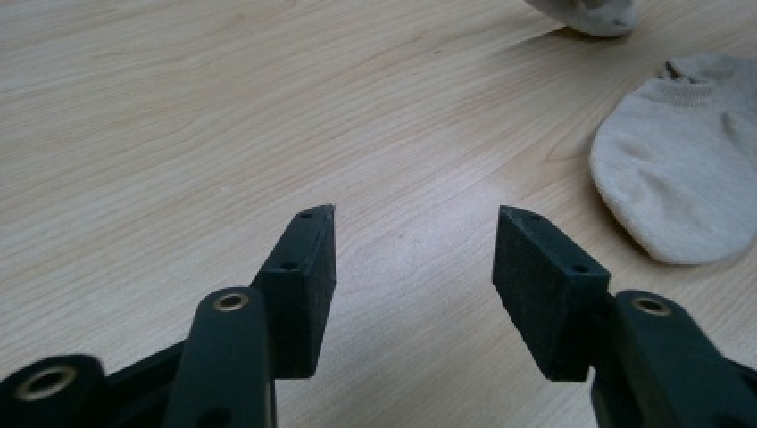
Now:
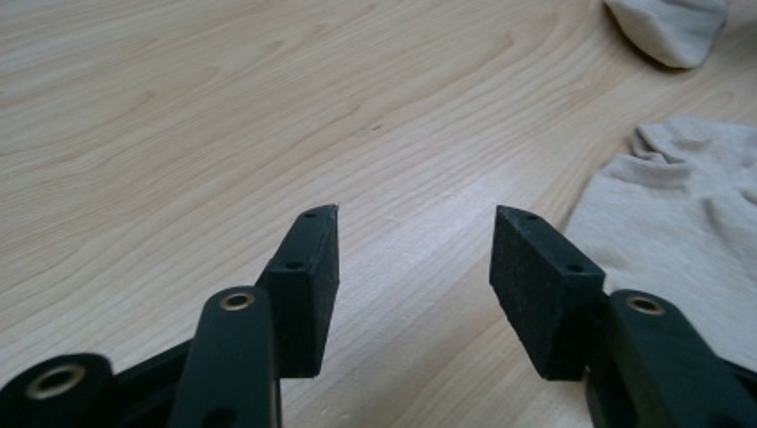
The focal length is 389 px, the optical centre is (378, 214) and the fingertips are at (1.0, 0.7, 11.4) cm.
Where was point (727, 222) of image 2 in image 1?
[739, 129]
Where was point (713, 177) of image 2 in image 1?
[732, 100]
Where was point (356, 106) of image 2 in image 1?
[419, 35]
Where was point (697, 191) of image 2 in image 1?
[716, 107]
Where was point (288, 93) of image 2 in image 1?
[359, 23]
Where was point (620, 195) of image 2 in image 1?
[648, 110]
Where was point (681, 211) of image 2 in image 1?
[701, 122]
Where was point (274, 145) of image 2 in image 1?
[349, 59]
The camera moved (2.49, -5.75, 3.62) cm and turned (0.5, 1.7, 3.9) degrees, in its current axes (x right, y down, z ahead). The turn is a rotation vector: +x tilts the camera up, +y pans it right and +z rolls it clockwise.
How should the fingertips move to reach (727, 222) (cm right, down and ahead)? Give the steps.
Match in image 1: (739, 129)
Lens distortion: small
Corrected for the turn = (739, 129) rotated by (-0.5, -1.7, -3.9) degrees = (711, 111)
Disparity in y = 111 - 222 = -111 px
Pixels from centre = 111 - 214 = -103 px
Depth = (focal length * move down - pixels from centre * move ahead) / disparity = (389 * (-5.75) - (-103) * 3.62) / (-111) = (-2236.75 - (-372.86)) / (-111) = -1863.89 / (-111) = 16.8 cm
Right of the camera = (x - centre x) * depth / focal length = (727 - 378) * 16.8 / 389 = 15.1 cm
Down from the camera = (y - centre y) * depth / focal length = (222 - 214) * 16.8 / 389 = 0.3 cm
From the fingertips = (right, down, depth) - fingertips = (15.1, 0.3, 16.8) - (1.0, 0.7, 11.4) = (14.1, -0.4, 5.4) cm
Is that point where the fingertips would close? no
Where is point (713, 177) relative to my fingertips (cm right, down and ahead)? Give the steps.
Match in image 1: (732, 100)
Lens distortion: small
Corrected for the turn = (732, 100) rotated by (-0.5, -1.7, -3.9) degrees = (702, 84)
Disparity in y = 84 - 177 = -93 px
Pixels from centre = 84 - 214 = -130 px
Depth = (focal length * move down - pixels from centre * move ahead) / disparity = (389 * (-5.75) - (-130) * 3.62) / (-93) = (-2236.75 - (-470.6)) / (-93) = -1766.15 / (-93) = 19.0 cm
Right of the camera = (x - centre x) * depth / focal length = (713 - 378) * 19.0 / 389 = 16.4 cm
Down from the camera = (y - centre y) * depth / focal length = (177 - 214) * 19.0 / 389 = -1.8 cm
From the fingertips = (right, down, depth) - fingertips = (16.4, -1.8, 19.0) - (1.0, 0.7, 11.4) = (15.4, -2.5, 7.6) cm
Is that point where the fingertips would close? no
